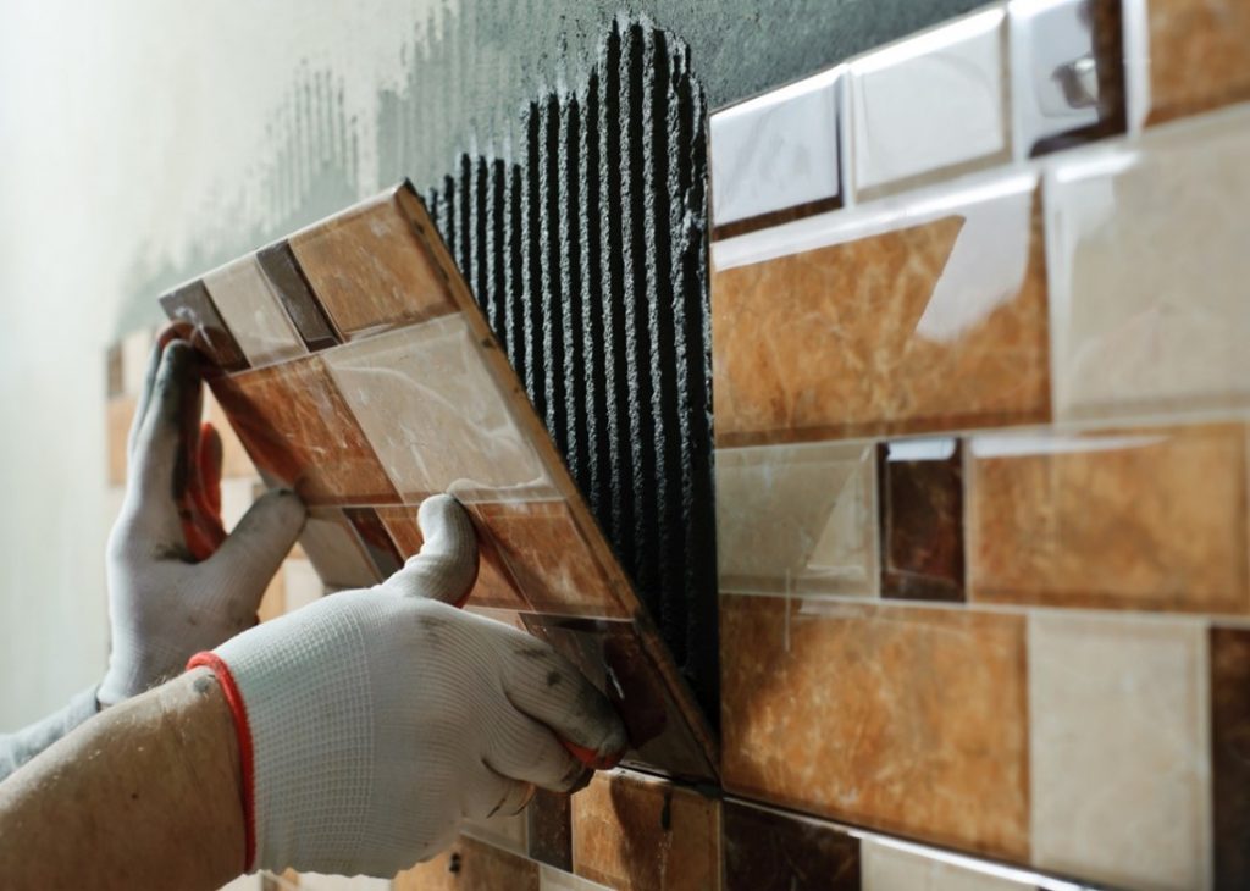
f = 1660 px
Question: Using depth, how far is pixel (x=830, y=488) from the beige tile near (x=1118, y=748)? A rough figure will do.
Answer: About 0.13 m.

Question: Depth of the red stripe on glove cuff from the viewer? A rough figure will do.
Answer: 0.60 m or so.

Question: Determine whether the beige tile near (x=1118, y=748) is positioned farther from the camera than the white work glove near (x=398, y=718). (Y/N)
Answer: N.

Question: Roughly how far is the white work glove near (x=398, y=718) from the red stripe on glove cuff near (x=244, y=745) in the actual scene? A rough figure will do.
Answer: I get 0.06 m.

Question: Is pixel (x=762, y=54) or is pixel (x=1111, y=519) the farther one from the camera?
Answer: Pixel (x=762, y=54) is farther.

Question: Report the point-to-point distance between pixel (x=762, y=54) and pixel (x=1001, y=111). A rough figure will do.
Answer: Looks like 0.12 m.

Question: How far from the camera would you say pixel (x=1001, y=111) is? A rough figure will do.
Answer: 0.53 m.

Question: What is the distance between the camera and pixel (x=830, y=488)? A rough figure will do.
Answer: 0.58 m or so.

